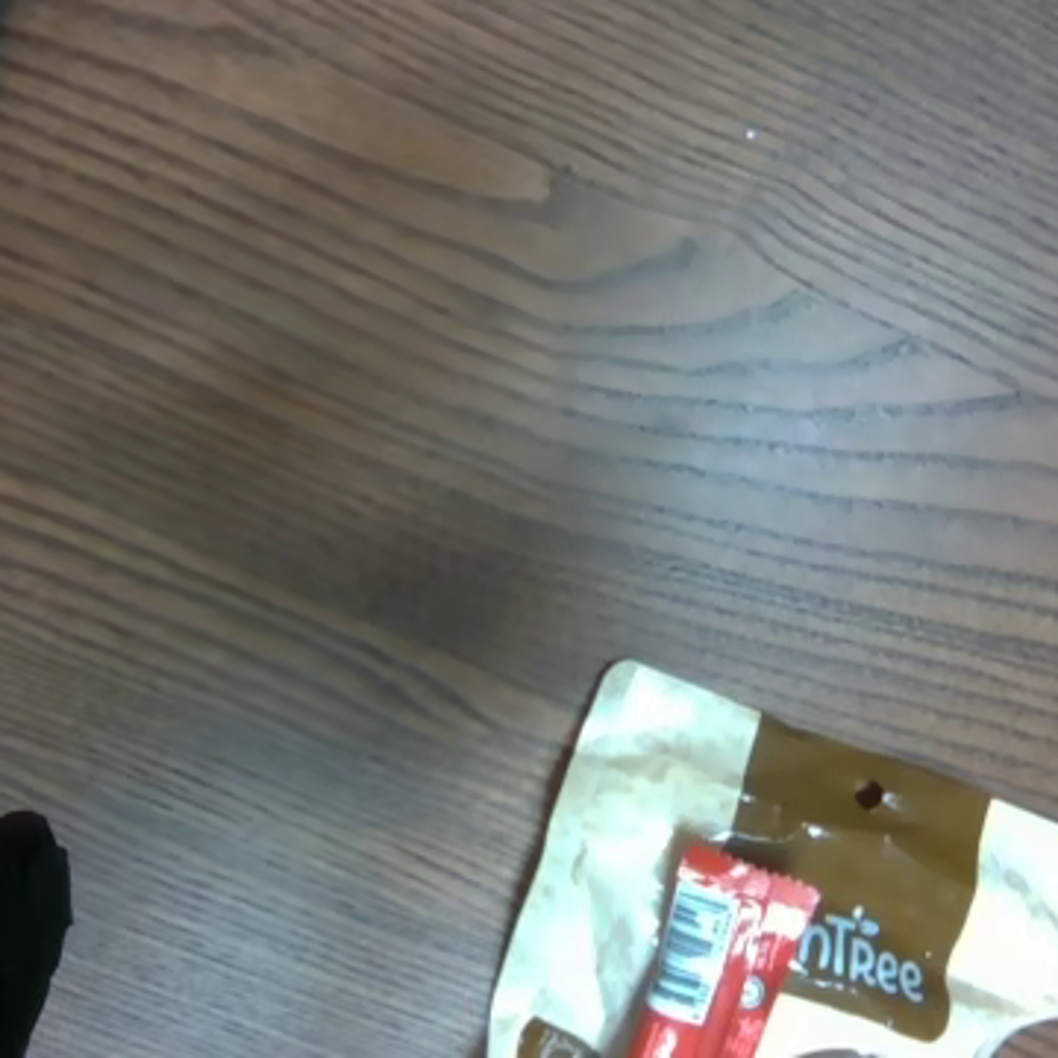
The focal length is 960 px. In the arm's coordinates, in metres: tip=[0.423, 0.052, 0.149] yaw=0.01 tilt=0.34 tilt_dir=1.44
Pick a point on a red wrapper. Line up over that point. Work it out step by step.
Red wrapper: pixel (742, 909)
Spot straight below the gripper: (521, 587)
Offset right in the image ≈ 0.052 m
Offset up in the image ≈ -0.073 m
Image right, in the arm's axes = (cos(yaw), sin(yaw)) = (cos(0.01), sin(0.01)) = (1.000, 0.010)
Image up, in the arm's axes = (-sin(yaw), cos(yaw)) = (-0.010, 1.000)
Move = offset right · image right + offset up · image up = 0.052 · (1.000, 0.010) + (-0.073) · (-0.010, 1.000) = (0.053, -0.072) m
Goal = tip + move = (0.423, 0.052) + (0.053, -0.072) = (0.476, -0.020) m
Length of the move = √(0.053² + (-0.072)²) = 0.089 m
Lined up already (within 0.02 m)? 0.089 ≥ 0.02, so no
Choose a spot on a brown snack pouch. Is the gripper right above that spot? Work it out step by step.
Brown snack pouch: pixel (938, 865)
Spot straight below the gripper: (521, 587)
Offset right in the image ≈ 0.110 m
Offset up in the image ≈ -0.072 m
Image right, in the arm's axes = (cos(yaw), sin(yaw)) = (cos(0.01), sin(0.01)) = (1.000, 0.010)
Image up, in the arm's axes = (-sin(yaw), cos(yaw)) = (-0.010, 1.000)
Move = offset right · image right + offset up · image up = 0.110 · (1.000, 0.010) + (-0.072) · (-0.010, 1.000) = (0.111, -0.071) m
Goal = tip + move = (0.423, 0.052) + (0.111, -0.071) = (0.534, -0.019) m
Length of the move = √(0.111² + (-0.071)²) = 0.132 m
Lined up (within 0.02 m)? 0.132 ≥ 0.02, so no
